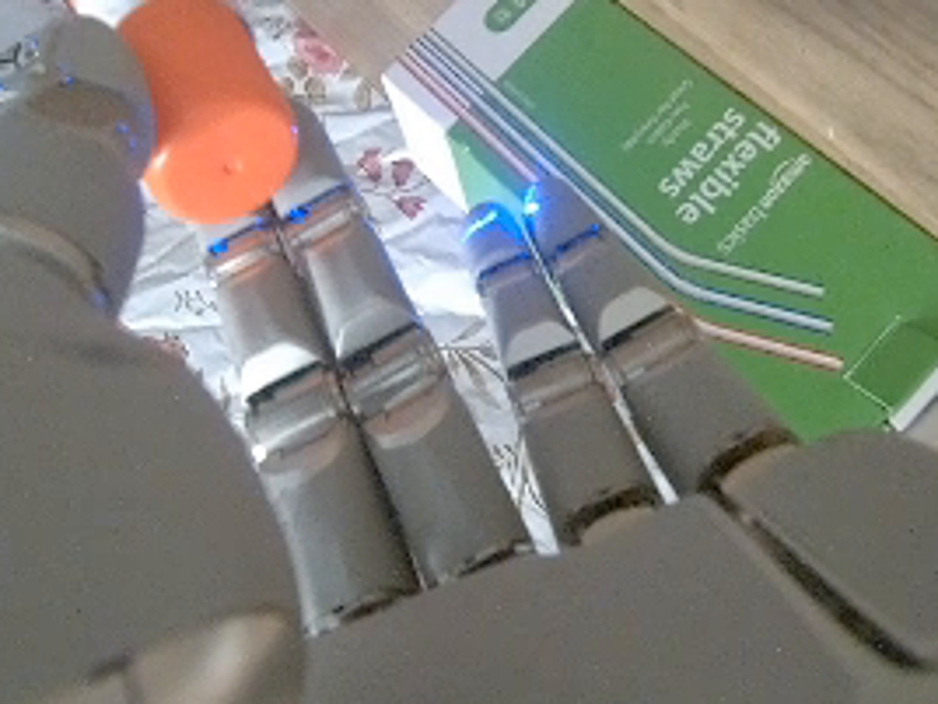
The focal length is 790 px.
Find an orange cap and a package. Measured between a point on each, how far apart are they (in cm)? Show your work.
Orange cap: pixel (225, 148), depth ≈ 12.9 cm
Package: pixel (537, 85), depth ≈ 26.8 cm
Difference in the image plane ≈ 8.4 cm
Depth difference = 26.8 - 12.9 = 13.9 cm
Straight-line distance = √(difference in the image plane² + depth difference²) = √(8.4² + 13.9²) = 16.2 cm
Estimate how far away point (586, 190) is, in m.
0.255
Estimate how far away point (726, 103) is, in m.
0.253
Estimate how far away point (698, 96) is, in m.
0.256
